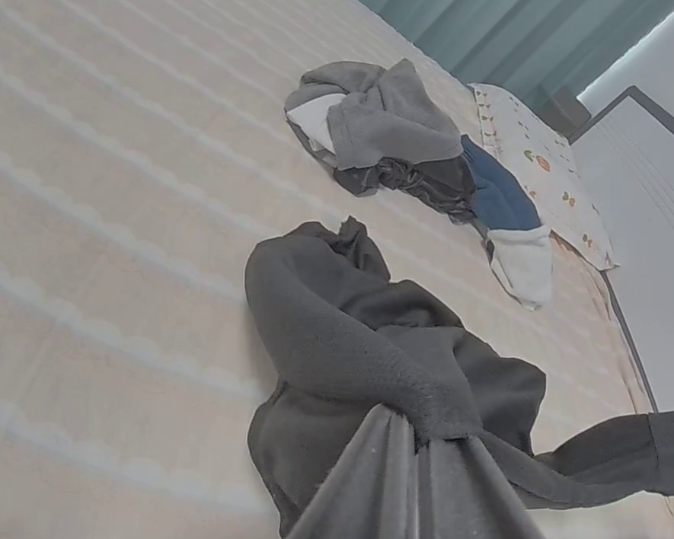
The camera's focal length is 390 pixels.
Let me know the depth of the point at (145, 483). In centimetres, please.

approx. 22.2 centimetres

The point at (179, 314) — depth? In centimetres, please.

approx. 29.5 centimetres

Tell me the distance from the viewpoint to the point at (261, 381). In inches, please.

approx. 11.9 inches

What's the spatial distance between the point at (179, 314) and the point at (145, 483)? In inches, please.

approx. 4.7 inches

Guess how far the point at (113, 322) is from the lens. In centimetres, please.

approx. 26.3 centimetres

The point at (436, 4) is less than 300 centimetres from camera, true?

yes

